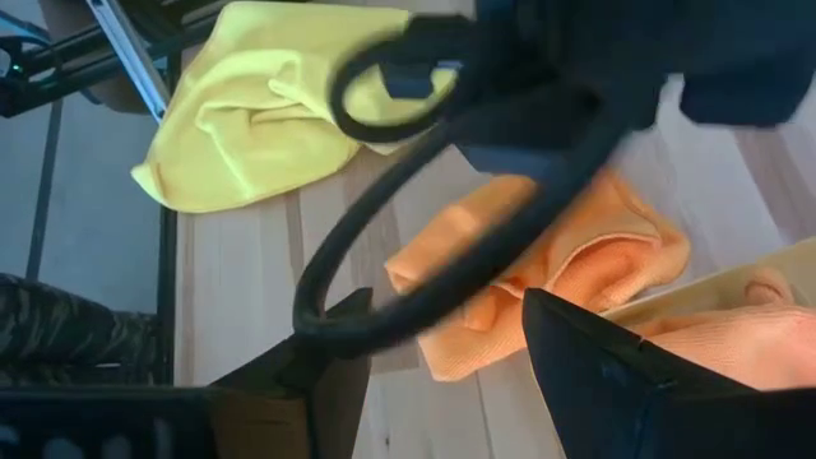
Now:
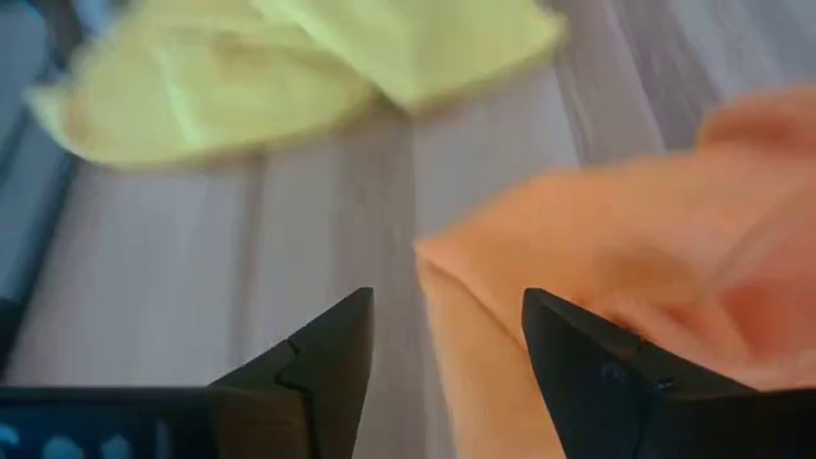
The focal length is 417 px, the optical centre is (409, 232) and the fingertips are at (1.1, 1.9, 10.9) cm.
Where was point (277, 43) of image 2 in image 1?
[288, 114]
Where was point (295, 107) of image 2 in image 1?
[311, 161]
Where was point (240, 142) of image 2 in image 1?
[278, 188]
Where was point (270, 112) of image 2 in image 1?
[295, 166]
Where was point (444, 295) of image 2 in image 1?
[408, 290]
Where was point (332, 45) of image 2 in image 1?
[326, 116]
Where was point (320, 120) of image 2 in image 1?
[330, 170]
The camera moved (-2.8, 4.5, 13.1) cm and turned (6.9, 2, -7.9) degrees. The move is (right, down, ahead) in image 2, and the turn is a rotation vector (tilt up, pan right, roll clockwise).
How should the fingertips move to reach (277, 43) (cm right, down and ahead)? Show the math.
Same point in image 1: (288, 114)
Lens distortion: small
Corrected for the turn = (288, 114) rotated by (-6.9, -2, 7.9) degrees = (290, 150)
Parallax in y = 150 − 43 = 107 px
Pixels from centre = 150 − 232 = -82 px
Depth = (focal length × move down − pixels from centre × move ahead) / parallax = (417 × 4.5 − (-82) × 13.1) / 107 = (1876.5 − (-1074.2)) / 107 = 2950.7 / 107 = 27.6 cm
Right of the camera ≈ -8.9 cm
Down from the camera ≈ -12.6 cm
Offset = (right, down, depth) − fingertips = (-8.9, -12.6, 27.6) − (1.1, 1.9, 10.9) = (-10.0, -14.5, 16.7) cm
Between the fingers? no
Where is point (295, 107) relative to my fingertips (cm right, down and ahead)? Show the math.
Same point in image 1: (311, 161)
Lens distortion: small
Corrected for the turn = (311, 161) rotated by (-6.9, -2, 7.9) degrees = (304, 198)
Parallax in y = 198 − 107 = 91 px
Pixels from centre = 198 − 232 = -34 px
Depth = (focal length × move down − pixels from centre × move ahead) / parallax = (417 × 4.5 − (-34) × 13.1) / 91 = (1876.5 − (-445.4)) / 91 = 2321.9 / 91 = 25.5 cm
Right of the camera = (x − centre x) × depth / focal length = (295 − 409) × 25.5 / 417 = -7.0 cm
Down from the camera = (y − centre y) × depth / focal length = (107 − 232) × 25.5 / 417 = -7.6 cm
Offset = (right, down, depth) − fingertips = (-7.0, -7.6, 25.5) − (1.1, 1.9, 10.9) = (-8.1, -9.5, 14.6) cm
Between the fingers? no
